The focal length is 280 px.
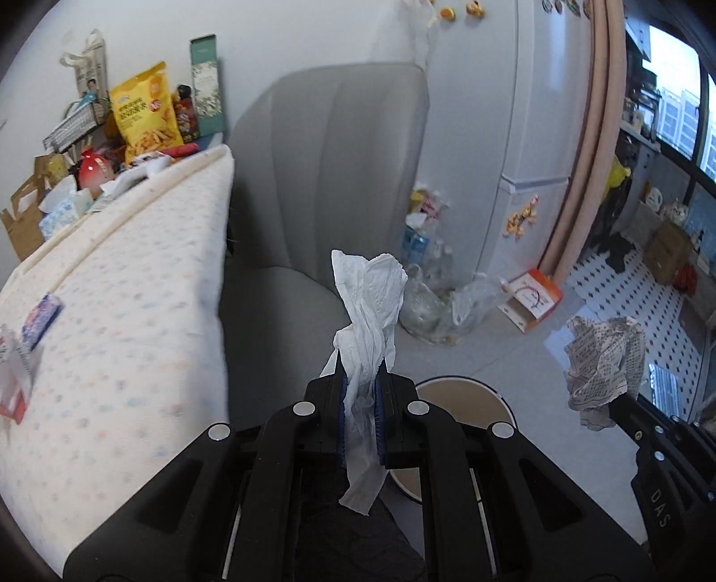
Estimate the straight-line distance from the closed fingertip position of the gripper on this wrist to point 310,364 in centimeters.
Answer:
36.5

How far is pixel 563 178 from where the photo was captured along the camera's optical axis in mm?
784

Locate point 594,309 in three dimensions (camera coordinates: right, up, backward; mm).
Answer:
(1239, -120, -1044)

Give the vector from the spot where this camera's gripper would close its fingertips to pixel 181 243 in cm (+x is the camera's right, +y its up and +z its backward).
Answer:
(-17.9, 7.8, -10.6)

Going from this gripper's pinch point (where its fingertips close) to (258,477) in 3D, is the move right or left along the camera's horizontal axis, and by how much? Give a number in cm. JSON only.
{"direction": "left", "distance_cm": 2.2}

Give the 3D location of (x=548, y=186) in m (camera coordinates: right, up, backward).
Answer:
(0.689, 0.359, -0.770)

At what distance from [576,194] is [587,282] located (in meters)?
0.682

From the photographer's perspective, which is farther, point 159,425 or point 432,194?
point 432,194

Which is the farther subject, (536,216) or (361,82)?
(536,216)

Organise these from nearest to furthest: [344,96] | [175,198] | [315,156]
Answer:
[175,198] → [344,96] → [315,156]

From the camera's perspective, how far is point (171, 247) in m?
0.231

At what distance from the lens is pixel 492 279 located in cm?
83.2

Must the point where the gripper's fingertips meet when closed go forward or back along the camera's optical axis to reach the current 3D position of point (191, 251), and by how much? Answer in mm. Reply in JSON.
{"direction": "forward", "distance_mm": 96}

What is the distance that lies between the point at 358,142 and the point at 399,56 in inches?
29.55

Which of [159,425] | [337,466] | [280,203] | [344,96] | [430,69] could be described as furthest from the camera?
[430,69]

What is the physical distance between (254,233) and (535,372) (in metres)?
1.063

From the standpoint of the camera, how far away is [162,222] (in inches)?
10.85

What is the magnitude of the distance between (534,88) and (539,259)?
2.703 feet

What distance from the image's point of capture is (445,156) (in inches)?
35.81

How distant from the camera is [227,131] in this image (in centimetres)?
76.6

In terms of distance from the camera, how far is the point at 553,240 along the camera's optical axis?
3.270ft

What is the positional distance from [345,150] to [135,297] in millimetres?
378

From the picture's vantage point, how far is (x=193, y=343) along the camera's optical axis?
6.30 inches

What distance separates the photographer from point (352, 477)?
0.099 meters

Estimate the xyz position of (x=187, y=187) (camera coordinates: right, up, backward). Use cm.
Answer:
(-26.7, 15.5, -35.2)

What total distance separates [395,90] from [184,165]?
36.2cm

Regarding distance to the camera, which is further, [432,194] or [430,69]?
[432,194]
